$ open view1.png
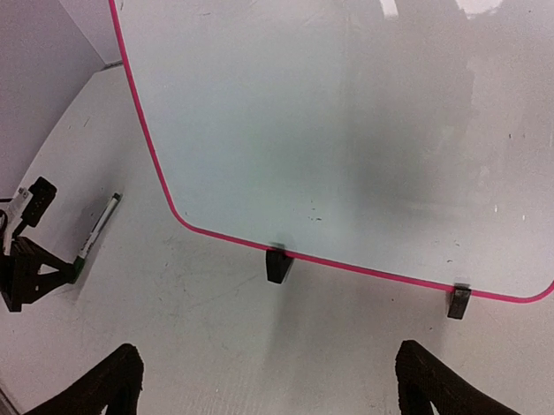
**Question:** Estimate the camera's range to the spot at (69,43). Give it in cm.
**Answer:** 57.7cm

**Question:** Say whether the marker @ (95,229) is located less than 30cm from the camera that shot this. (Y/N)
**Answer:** N

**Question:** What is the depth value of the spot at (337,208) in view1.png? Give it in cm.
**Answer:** 20.8cm

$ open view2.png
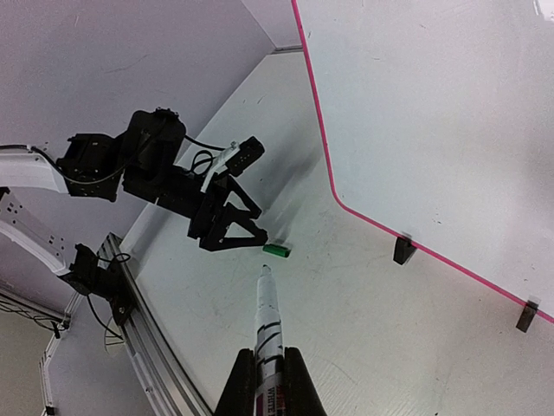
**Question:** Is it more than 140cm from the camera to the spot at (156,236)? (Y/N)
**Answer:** N

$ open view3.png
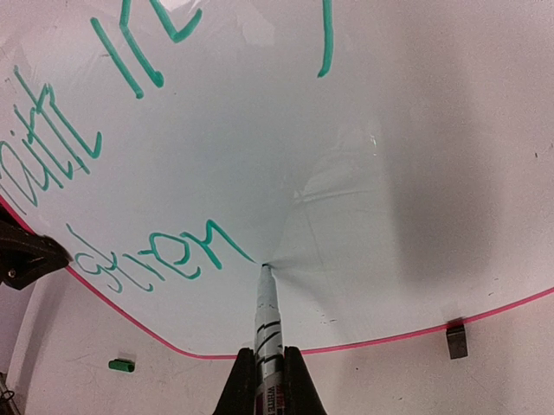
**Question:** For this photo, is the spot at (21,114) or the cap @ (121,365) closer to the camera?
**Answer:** the spot at (21,114)

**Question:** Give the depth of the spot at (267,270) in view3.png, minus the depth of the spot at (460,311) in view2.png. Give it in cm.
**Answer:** -11.3cm

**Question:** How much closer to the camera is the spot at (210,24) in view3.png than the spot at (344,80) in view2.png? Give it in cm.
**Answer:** 18.0cm

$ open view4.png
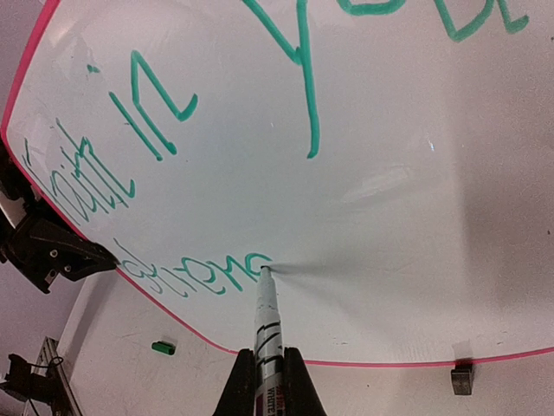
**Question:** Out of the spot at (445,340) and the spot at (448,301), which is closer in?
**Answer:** the spot at (448,301)

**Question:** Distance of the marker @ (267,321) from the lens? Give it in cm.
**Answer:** 10.4cm

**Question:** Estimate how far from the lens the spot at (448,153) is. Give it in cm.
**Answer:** 7.5cm

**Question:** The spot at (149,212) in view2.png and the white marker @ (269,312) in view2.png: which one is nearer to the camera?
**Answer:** the white marker @ (269,312) in view2.png

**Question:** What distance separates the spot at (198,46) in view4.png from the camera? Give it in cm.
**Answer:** 7.6cm

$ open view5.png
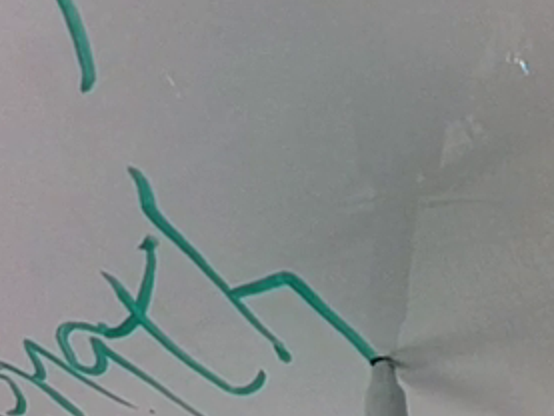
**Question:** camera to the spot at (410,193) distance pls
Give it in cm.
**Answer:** 11.0cm

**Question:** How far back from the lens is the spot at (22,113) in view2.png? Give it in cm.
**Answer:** 49.8cm

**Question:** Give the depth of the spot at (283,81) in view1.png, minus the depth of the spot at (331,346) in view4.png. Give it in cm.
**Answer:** -2.6cm

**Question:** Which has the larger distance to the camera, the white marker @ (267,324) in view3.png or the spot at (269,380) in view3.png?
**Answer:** the white marker @ (267,324) in view3.png

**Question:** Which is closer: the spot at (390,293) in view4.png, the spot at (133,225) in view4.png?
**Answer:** the spot at (390,293) in view4.png

